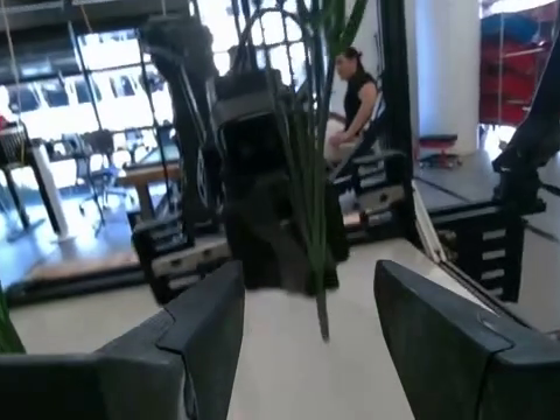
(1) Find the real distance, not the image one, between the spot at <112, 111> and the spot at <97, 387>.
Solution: 405.5 cm
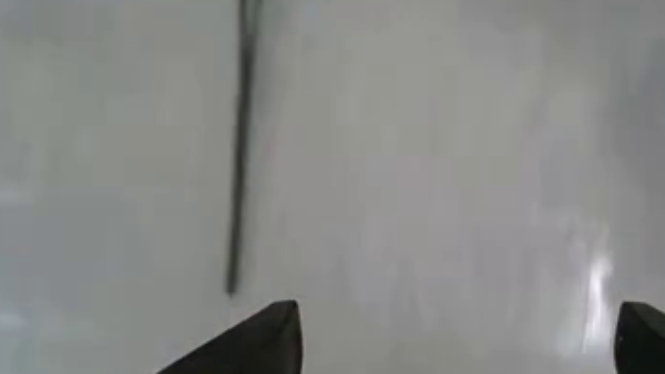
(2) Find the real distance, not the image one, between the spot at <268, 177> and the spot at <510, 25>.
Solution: 12.9 cm
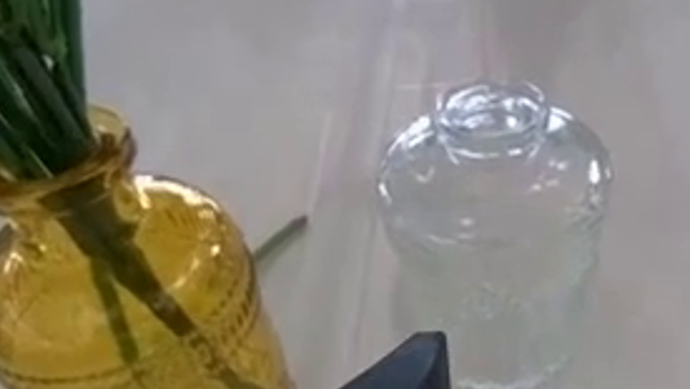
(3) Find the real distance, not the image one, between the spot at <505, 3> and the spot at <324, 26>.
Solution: 10.9 cm
